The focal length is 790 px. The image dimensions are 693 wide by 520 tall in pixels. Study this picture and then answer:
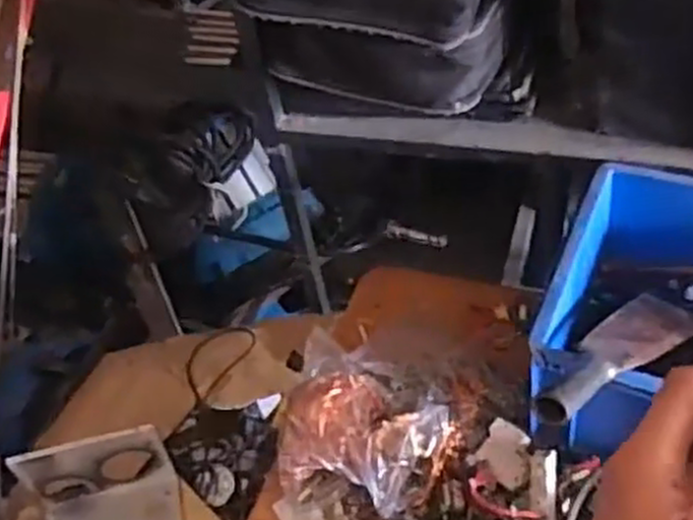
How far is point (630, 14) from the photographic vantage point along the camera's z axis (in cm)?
95.0

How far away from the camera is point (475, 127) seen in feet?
3.76

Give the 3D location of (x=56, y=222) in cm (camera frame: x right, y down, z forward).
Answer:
(-74.1, -9.8, 203.8)

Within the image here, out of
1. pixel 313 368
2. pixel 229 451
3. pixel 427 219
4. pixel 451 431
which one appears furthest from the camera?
pixel 427 219

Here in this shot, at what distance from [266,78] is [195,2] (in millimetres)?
718

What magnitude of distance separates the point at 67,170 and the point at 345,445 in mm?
1357

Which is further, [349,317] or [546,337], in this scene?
[349,317]

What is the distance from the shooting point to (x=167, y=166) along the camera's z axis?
174.7cm

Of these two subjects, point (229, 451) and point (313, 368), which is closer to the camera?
point (313, 368)

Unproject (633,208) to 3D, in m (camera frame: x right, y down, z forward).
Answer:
(0.422, -0.076, 1.144)

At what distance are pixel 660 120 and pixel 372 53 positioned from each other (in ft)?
1.36

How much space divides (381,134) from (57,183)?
1.14 meters

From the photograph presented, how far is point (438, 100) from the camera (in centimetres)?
108.4

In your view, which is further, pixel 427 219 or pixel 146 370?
pixel 427 219

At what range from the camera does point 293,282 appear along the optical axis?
1.70 metres

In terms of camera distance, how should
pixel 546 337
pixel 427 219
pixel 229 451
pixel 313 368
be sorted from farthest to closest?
pixel 427 219, pixel 229 451, pixel 313 368, pixel 546 337

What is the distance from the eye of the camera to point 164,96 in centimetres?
186.6

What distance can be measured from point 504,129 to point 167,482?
795mm

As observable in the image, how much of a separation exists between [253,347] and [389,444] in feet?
2.20

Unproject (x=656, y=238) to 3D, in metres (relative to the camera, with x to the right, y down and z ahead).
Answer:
(0.459, -0.033, 1.152)

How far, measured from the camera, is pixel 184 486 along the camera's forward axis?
1.35 meters

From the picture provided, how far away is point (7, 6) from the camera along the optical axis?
4.558ft

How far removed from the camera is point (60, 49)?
1905 mm
